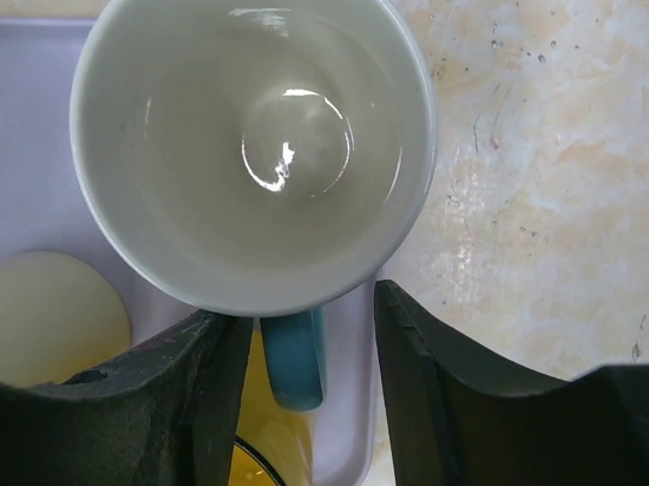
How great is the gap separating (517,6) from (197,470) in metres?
0.20

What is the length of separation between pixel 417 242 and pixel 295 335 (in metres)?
0.11

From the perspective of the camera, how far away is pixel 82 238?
0.21 metres

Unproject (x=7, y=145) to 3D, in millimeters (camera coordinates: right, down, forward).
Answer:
(-144, -44, 207)

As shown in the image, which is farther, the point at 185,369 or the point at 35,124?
the point at 35,124

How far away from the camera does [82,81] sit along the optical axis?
10.0 cm

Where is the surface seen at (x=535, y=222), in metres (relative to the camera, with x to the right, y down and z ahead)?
(0.094, -0.009, 0.205)

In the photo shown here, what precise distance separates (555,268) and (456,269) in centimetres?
4.5

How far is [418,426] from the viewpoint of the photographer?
0.09 m

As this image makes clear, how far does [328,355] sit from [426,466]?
13.3 cm

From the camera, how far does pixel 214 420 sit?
0.324 feet

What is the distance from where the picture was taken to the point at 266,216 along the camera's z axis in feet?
0.51

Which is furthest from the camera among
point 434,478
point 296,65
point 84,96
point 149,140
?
point 296,65

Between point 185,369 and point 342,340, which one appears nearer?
point 185,369

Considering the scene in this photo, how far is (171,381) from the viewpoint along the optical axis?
75mm

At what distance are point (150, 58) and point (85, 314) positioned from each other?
121 mm

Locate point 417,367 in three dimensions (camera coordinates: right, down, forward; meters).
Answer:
(0.018, 0.024, 0.090)

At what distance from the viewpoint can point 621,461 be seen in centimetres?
3.7

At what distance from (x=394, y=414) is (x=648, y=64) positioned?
0.18m

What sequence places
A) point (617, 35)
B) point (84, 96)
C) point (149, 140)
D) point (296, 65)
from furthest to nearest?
1. point (617, 35)
2. point (296, 65)
3. point (149, 140)
4. point (84, 96)

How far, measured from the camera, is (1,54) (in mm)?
199

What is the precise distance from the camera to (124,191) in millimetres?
112

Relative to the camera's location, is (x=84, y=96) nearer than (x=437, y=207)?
Yes
